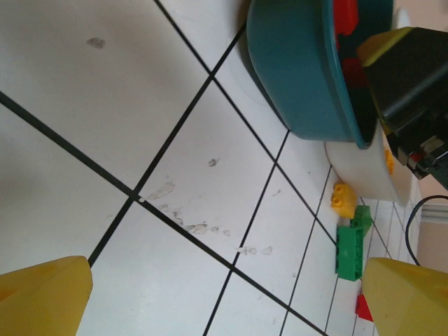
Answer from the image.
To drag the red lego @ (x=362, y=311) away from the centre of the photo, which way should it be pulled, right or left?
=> right
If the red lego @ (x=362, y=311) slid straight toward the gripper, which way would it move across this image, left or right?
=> left
